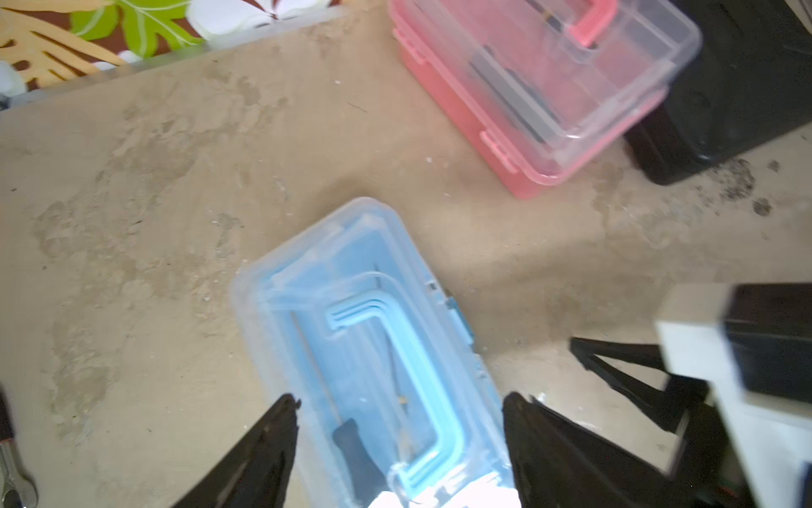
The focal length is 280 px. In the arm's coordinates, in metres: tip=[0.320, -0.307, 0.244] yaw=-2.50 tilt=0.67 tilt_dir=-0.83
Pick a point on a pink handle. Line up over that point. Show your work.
Pink handle: at (582, 27)
Where the gripper would land: (415, 358)
Error right in the picture ≈ 0.149 m
Error up in the picture ≈ 0.254 m
Picture right, in the arm's axes = (cos(yaw), sin(yaw)) = (cos(-2.50), sin(-2.50)) = (-0.801, -0.598)
Picture up, in the arm's axes = (-sin(yaw), cos(yaw)) = (0.598, -0.801)
Move = error right · picture right + error up · picture up = 0.149 · (-0.801, -0.598) + 0.254 · (0.598, -0.801) = (0.033, -0.293) m
Goal = tip + move = (0.320, -0.307) + (0.033, -0.293) = (0.353, -0.600) m
Distance to move = √(0.033² + (-0.293)²) = 0.295 m
Lined up to begin with (within 0.02 m)? 0.295 ≥ 0.02, so no
